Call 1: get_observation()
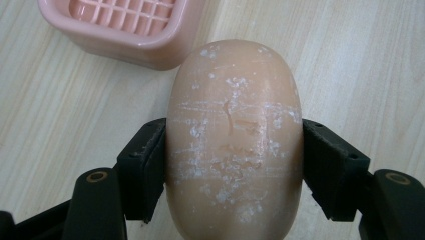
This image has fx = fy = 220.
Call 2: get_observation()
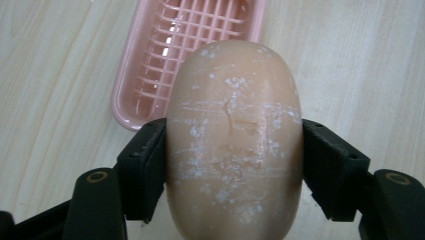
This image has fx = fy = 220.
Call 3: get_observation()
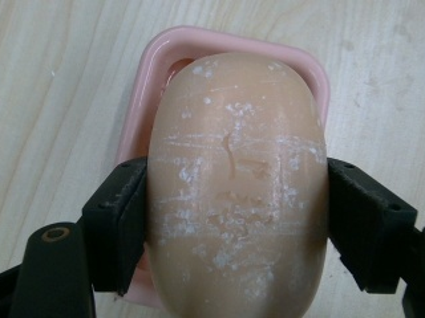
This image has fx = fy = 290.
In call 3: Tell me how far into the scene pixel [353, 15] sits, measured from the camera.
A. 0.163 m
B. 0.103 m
A. 0.163 m
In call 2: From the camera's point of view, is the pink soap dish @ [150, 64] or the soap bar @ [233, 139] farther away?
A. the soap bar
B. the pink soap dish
B. the pink soap dish
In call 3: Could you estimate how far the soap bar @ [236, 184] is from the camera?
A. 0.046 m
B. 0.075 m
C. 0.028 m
B. 0.075 m
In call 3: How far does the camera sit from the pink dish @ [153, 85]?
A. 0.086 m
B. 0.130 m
B. 0.130 m
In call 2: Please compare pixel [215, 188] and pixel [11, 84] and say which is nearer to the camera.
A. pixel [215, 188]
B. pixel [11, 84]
A. pixel [215, 188]
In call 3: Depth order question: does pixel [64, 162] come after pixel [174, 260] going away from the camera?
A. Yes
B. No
A. Yes
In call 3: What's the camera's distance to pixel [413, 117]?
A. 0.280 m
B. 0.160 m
B. 0.160 m
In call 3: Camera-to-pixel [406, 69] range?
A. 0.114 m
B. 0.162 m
B. 0.162 m
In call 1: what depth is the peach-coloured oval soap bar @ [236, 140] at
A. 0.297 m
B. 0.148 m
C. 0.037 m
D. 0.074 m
D. 0.074 m
